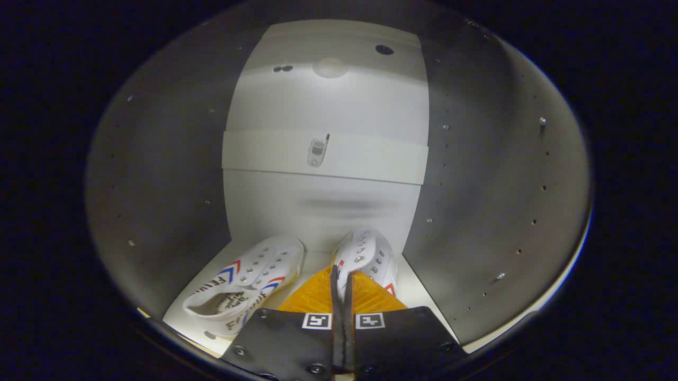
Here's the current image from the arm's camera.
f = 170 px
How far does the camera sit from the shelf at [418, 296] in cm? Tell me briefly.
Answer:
About 18.1 cm.
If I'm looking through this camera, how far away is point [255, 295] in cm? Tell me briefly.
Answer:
Roughly 13.7 cm.
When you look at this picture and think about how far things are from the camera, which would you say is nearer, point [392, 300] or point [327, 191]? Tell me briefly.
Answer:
The closer one is point [392, 300].
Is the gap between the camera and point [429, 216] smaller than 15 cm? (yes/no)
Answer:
no
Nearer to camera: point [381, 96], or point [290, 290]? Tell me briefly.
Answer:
It's point [290, 290].
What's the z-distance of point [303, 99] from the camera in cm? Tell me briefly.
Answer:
That's 22.7 cm.
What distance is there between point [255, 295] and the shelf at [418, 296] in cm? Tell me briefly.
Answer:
Approximately 20.3 cm.
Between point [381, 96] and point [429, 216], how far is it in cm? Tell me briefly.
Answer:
Estimated: 23.6 cm.
